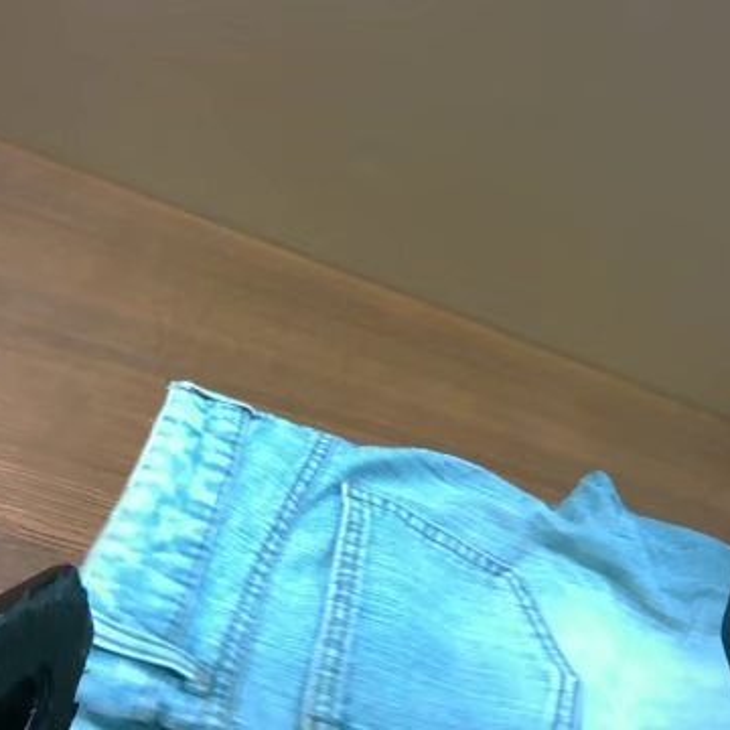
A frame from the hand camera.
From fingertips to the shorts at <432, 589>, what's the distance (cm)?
I'd put it at 25cm.

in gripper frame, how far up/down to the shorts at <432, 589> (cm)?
Go 18cm down.

